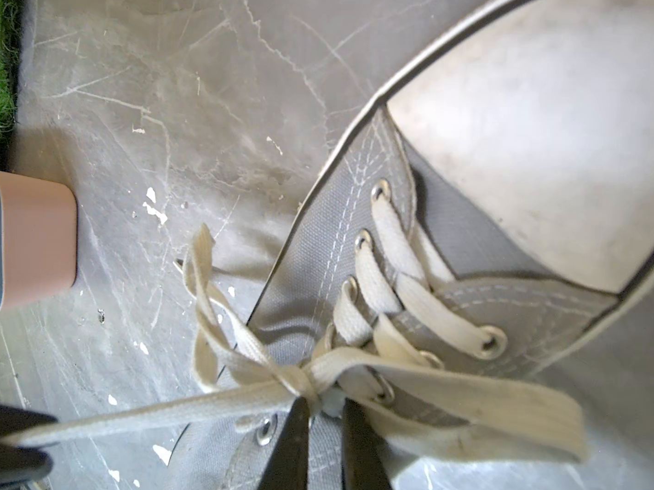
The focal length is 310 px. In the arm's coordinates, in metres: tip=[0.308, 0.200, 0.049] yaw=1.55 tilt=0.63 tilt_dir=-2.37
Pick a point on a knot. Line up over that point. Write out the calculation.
Knot: at (300, 380)
Where the gripper would land: (322, 413)
Error right in the image: about -0.003 m
Error up in the image: about 0.012 m
Image right, in the arm's axes = (cos(yaw), sin(yaw)) = (cos(1.55), sin(1.55)) = (0.021, 1.000)
Image up, in the arm's axes = (-sin(yaw), cos(yaw)) = (-1.000, 0.021)
Move = error right * image right + error up * image up = -0.003 * (0.021, 1.000) + 0.012 * (-1.000, 0.021) = (-0.012, -0.003) m
Goal = tip + move = (0.308, 0.200) + (-0.012, -0.003) = (0.296, 0.197) m
Distance to move = sqrt((-0.012)^2 + (-0.003)^2) = 0.012 m
Lined up before moving (within 0.02 m)? 0.012 < 0.02, so yes
